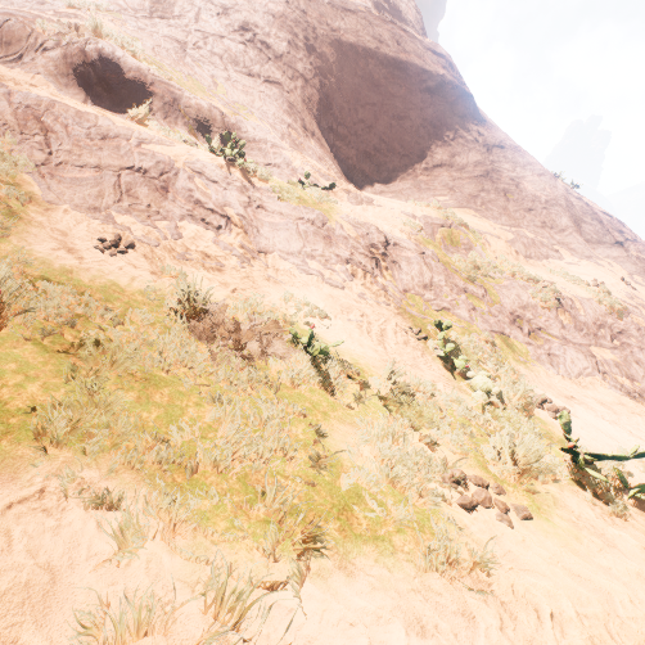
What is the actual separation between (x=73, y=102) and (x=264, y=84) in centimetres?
707

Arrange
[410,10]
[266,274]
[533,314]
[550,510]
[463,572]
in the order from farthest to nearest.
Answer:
[410,10]
[533,314]
[266,274]
[550,510]
[463,572]

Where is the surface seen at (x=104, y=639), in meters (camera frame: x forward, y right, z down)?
(1.51, -0.78, 1.12)

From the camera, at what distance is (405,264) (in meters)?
8.34

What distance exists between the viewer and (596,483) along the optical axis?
462 centimetres

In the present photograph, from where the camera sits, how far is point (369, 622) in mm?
2127

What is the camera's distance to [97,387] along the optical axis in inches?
105

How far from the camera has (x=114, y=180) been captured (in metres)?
5.83

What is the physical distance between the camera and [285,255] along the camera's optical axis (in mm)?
6746

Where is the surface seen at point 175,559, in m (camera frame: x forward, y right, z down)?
(1.97, -0.69, 1.09)

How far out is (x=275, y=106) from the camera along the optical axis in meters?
11.8

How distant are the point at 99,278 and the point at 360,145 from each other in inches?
500

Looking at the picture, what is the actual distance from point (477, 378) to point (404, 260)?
10.2 feet

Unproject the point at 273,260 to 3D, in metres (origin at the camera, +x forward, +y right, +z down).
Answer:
(6.46, -0.80, -1.02)

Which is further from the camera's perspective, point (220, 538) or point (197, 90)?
point (197, 90)

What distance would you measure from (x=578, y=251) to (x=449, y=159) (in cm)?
578

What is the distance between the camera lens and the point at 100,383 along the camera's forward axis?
2747 mm

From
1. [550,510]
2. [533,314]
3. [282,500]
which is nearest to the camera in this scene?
[282,500]

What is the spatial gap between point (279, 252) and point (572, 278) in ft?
32.1

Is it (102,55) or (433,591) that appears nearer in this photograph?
(433,591)

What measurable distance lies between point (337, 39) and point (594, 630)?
17460mm

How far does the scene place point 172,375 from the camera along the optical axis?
11.1 feet

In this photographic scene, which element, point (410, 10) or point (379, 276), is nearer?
point (379, 276)
